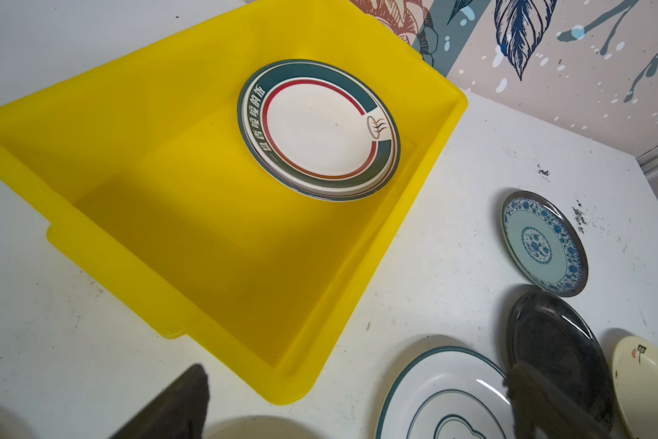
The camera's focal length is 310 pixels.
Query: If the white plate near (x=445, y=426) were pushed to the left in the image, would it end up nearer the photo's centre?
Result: yes
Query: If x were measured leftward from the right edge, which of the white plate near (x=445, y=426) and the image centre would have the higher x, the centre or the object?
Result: the centre
